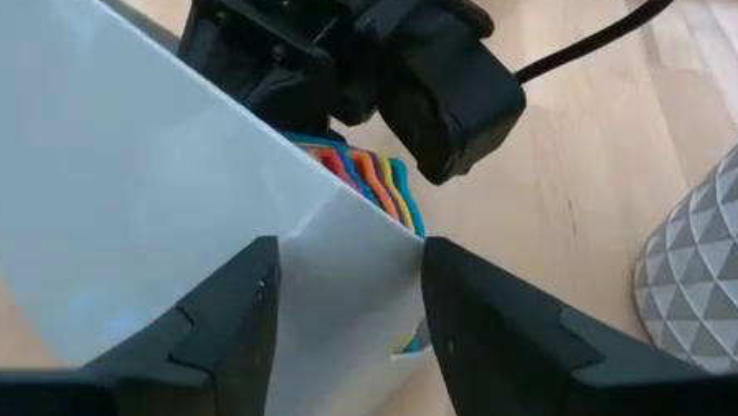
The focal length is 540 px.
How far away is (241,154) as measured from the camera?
0.114m

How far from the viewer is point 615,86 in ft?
1.335

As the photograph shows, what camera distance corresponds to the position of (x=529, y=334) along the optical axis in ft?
0.232

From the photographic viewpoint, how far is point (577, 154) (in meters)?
0.353

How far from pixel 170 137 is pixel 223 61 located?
0.063 metres

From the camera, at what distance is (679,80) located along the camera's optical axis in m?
0.424

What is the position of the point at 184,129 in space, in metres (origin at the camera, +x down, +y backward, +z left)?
(-0.018, -0.120, 0.043)

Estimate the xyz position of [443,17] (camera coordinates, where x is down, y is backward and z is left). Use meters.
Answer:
(-0.069, -0.195, -0.026)

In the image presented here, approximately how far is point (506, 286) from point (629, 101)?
1.188ft

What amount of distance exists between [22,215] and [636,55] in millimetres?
442

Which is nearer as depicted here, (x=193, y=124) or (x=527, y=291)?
(x=527, y=291)

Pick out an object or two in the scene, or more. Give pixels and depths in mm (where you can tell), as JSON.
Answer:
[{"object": "pale grey-blue plastic basket", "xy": [142, 197], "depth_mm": 128}, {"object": "stacked bright plastic measuring cups", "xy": [372, 177]}]

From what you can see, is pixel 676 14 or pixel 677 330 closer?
pixel 677 330

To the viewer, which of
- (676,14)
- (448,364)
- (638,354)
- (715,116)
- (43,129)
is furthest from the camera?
(676,14)

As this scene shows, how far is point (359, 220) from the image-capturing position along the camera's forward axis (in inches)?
4.23

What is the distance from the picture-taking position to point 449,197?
0.314m

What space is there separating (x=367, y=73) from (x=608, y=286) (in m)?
0.177

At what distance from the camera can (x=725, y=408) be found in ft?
0.145
